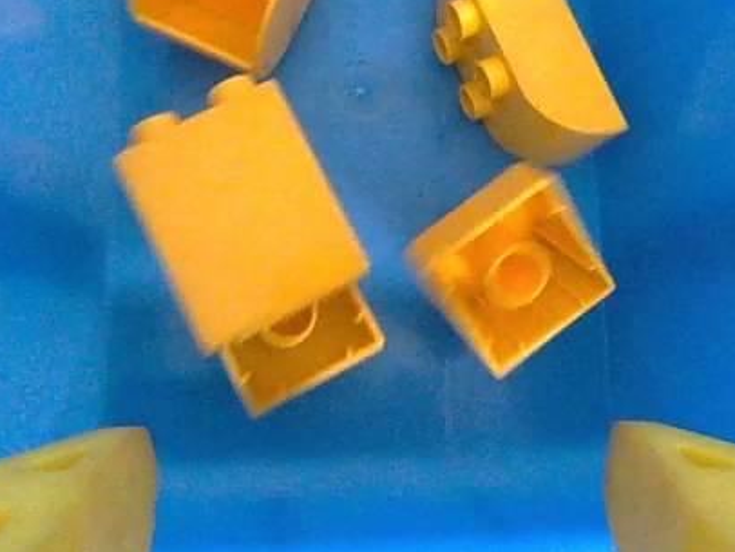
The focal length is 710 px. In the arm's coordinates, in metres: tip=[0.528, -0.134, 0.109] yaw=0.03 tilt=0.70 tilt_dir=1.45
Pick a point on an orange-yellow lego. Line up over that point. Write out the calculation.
Orange-yellow lego: pixel (263, 259)
Going straight down, the gripper lands at: (335, 425)
Error right in the picture ≈ -0.016 m
Error up in the picture ≈ 0.030 m
Picture right, in the arm's axes = (cos(yaw), sin(yaw)) = (cos(0.03), sin(0.03)) = (1.000, 0.030)
Picture up, in the arm's axes = (-sin(yaw), cos(yaw)) = (-0.030, 1.000)
Move = error right × picture right + error up × picture up = -0.016 × (1.000, 0.030) + 0.030 × (-0.030, 1.000) = (-0.017, 0.030) m
Goal = tip + move = (0.528, -0.134) + (-0.017, 0.030) = (0.511, -0.104) m
Distance to move = √((-0.017)² + 0.030²) = 0.034 m
Lined up already (within 0.02 m)? 0.034 ≥ 0.02, so no
